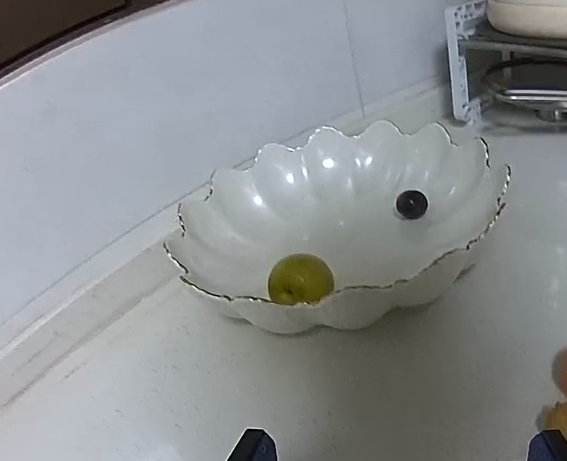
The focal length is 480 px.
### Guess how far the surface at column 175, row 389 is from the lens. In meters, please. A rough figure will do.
0.35 m.

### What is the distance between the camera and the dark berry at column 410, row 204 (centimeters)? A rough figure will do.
42 cm.

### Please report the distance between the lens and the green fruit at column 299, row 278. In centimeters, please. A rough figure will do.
34 cm.

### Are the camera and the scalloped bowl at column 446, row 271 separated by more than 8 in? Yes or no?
Yes.

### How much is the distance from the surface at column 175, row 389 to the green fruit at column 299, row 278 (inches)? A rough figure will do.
5 in.

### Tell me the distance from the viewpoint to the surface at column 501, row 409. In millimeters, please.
248 mm.

